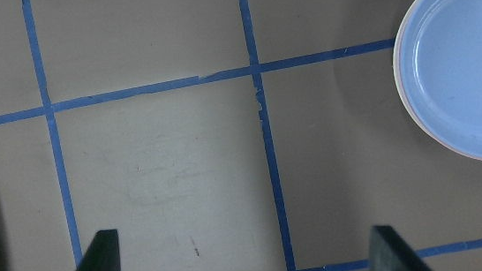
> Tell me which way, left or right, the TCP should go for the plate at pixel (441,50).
Right.
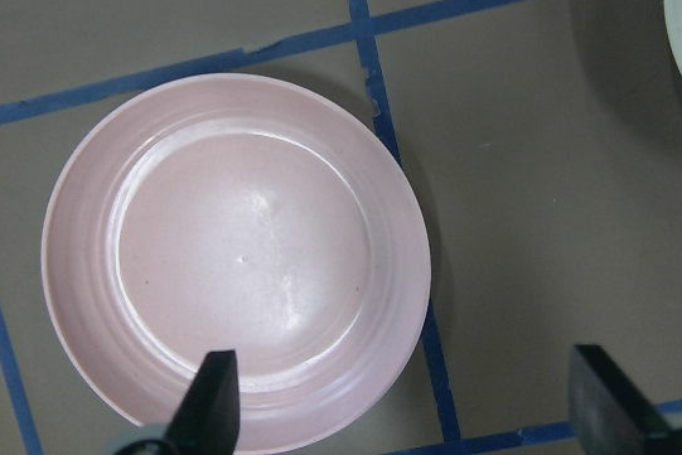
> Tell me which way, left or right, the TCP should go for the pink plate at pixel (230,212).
Left.
